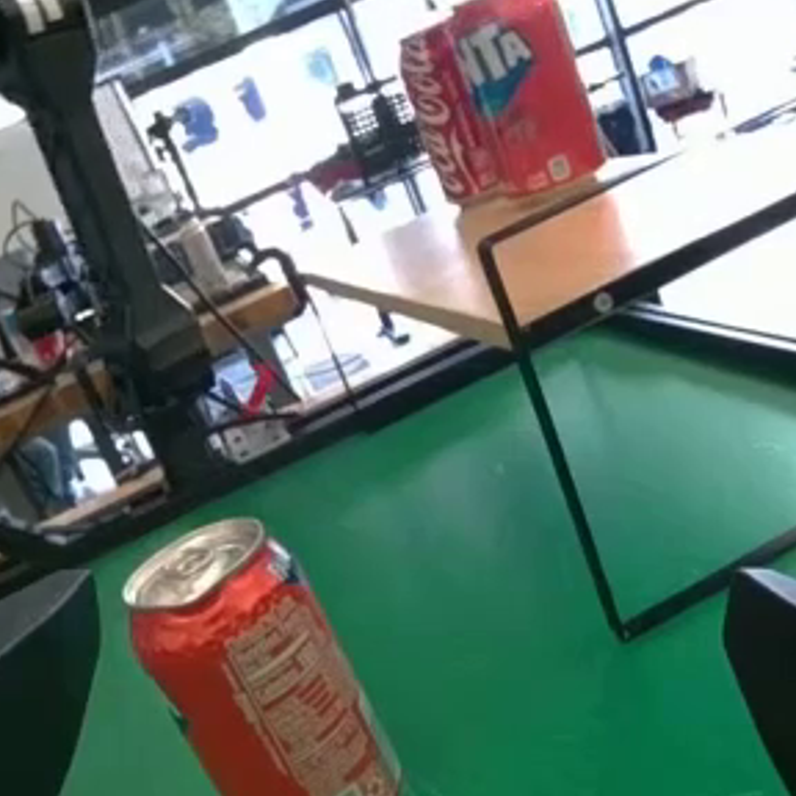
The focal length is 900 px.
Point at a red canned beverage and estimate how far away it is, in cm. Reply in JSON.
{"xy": [233, 639], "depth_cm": 30.1}
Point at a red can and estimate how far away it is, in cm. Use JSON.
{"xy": [454, 136], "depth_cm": 60.0}
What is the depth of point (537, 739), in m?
0.360
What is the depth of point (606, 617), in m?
0.399
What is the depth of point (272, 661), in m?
0.308
